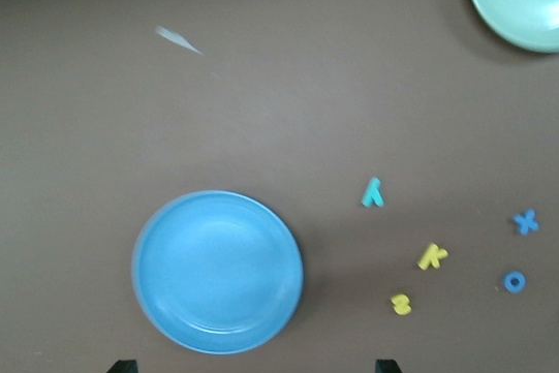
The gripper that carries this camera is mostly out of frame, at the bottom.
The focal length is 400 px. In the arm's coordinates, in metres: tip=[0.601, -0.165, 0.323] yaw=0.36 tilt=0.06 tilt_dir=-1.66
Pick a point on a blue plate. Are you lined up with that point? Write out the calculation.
Blue plate: at (218, 272)
Where the gripper would land: (281, 233)
Offset right in the picture ~ -0.078 m
Offset up in the picture ~ -0.050 m
Picture right, in the arm's axes = (cos(yaw), sin(yaw)) = (cos(0.36), sin(0.36)) = (0.936, 0.352)
Picture up, in the arm's axes = (-sin(yaw), cos(yaw)) = (-0.352, 0.936)
Move = offset right * picture right + offset up * picture up = -0.078 * (0.936, 0.352) + (-0.050) * (-0.352, 0.936) = (-0.055, -0.074) m
Goal = tip + move = (0.601, -0.165) + (-0.055, -0.074) = (0.546, -0.239) m
Distance to move = sqrt((-0.055)**2 + (-0.074)**2) = 0.092 m
Lined up (within 0.02 m)? 0.092 >= 0.02, so no
